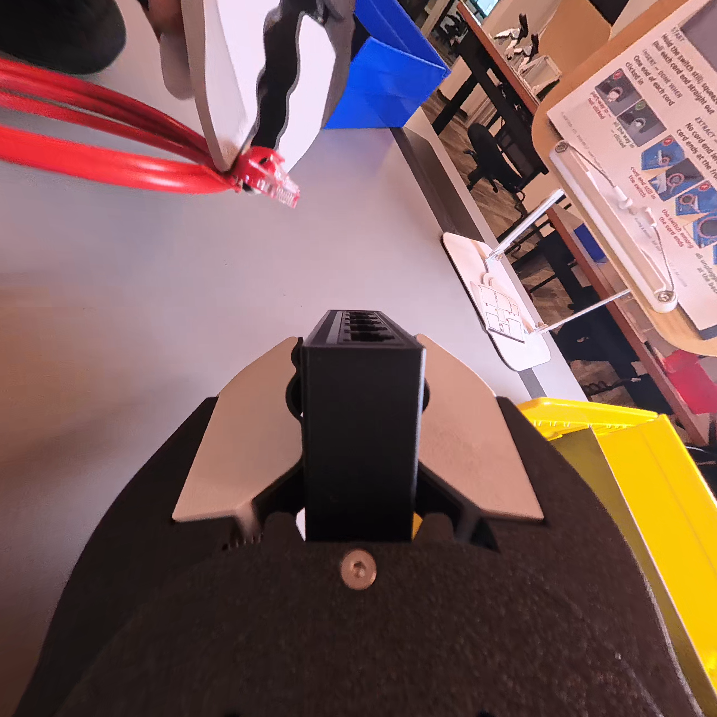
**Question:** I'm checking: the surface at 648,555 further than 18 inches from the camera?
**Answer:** no

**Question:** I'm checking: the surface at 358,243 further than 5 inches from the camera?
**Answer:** yes

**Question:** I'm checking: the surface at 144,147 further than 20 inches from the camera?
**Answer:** no

